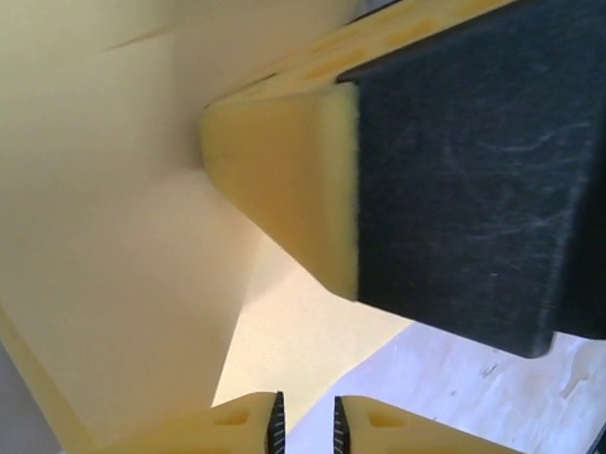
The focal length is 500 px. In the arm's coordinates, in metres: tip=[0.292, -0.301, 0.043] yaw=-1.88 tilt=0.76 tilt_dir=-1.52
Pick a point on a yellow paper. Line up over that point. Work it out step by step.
Yellow paper: pixel (12, 3)
Spot straight below the gripper: (230, 367)
Offset right in the picture ≈ -0.038 m
Offset up in the picture ≈ 0.072 m
Picture right, in the arm's axes = (cos(yaw), sin(yaw)) = (cos(-1.88), sin(-1.88)) = (-0.304, -0.953)
Picture up, in the arm's axes = (-sin(yaw), cos(yaw)) = (0.953, -0.304)
Move = offset right * picture right + offset up * picture up = -0.038 * (-0.304, -0.953) + 0.072 * (0.953, -0.304) = (0.080, 0.014) m
New position = tip + move = (0.292, -0.301) + (0.080, 0.014) = (0.372, -0.287) m
Length of the move = sqrt(0.080^2 + 0.014^2) = 0.081 m
Lined up to begin with (within 0.02 m)? 0.081 >= 0.02, so no
